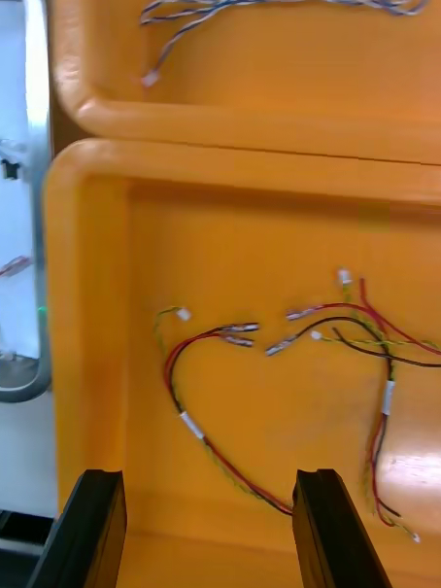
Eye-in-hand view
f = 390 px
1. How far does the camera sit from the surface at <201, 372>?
26.0 cm
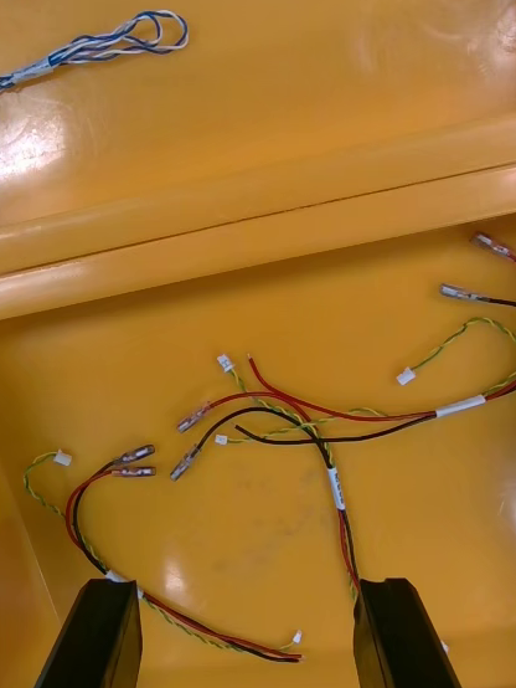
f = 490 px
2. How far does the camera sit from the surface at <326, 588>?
27.0 cm
